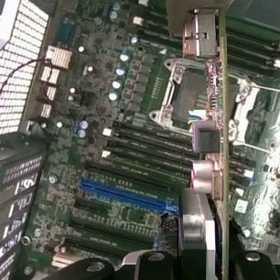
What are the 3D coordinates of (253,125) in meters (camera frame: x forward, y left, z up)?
(0.361, -0.117, 0.015)

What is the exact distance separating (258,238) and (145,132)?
6.44 inches

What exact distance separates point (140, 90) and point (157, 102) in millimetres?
21

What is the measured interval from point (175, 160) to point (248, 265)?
0.881ft

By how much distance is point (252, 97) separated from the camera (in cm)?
35.5

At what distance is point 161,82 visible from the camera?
0.369m

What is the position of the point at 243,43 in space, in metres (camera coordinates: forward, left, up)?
(0.356, -0.106, 0.099)

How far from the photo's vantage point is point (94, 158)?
1.254 feet

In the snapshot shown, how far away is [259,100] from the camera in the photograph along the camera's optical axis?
35.8 cm

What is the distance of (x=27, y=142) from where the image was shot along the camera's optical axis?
0.360 m

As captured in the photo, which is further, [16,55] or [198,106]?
[198,106]

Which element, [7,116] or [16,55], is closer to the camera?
[16,55]

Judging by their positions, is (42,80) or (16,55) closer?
(16,55)

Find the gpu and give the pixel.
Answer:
(210, 81)

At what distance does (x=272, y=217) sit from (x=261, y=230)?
1.9cm

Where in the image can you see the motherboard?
[111,100]

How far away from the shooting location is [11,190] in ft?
1.055

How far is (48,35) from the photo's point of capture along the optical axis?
13.54 inches

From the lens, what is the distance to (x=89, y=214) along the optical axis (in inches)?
15.29
